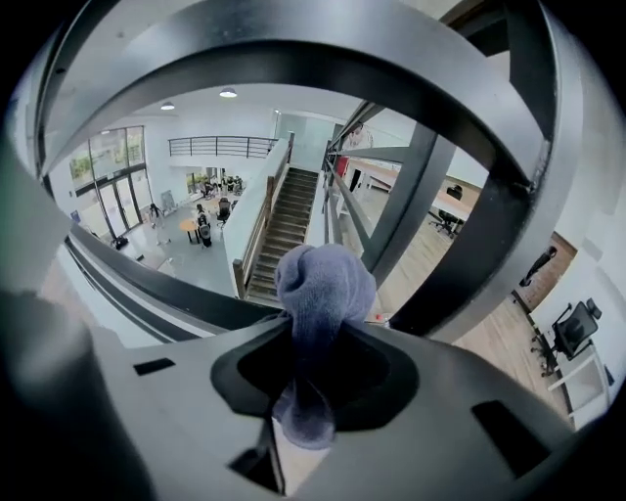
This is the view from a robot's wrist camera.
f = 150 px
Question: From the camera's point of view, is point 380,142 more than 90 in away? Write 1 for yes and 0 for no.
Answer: 1

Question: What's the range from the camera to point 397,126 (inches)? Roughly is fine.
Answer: 163

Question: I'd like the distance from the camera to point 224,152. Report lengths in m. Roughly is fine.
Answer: 5.12

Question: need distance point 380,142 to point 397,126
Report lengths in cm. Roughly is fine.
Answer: 90

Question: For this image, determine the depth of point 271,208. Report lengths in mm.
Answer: 4470

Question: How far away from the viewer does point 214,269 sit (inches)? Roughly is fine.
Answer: 161

